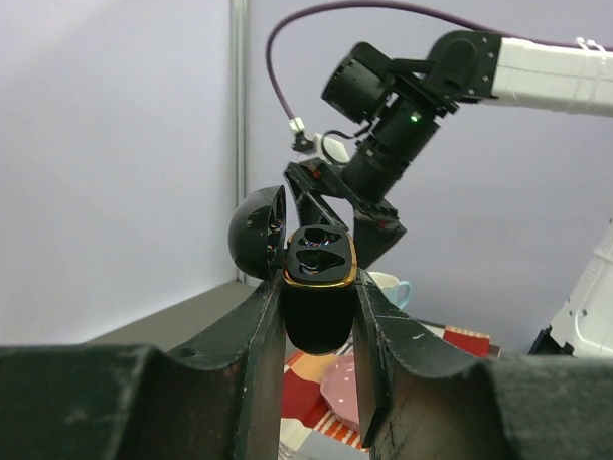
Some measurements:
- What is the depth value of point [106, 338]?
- 0.741 m
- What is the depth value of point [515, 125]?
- 0.707 m
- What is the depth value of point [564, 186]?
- 0.683 m
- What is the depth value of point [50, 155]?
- 0.657 m
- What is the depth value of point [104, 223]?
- 0.754 m
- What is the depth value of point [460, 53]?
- 0.358 m
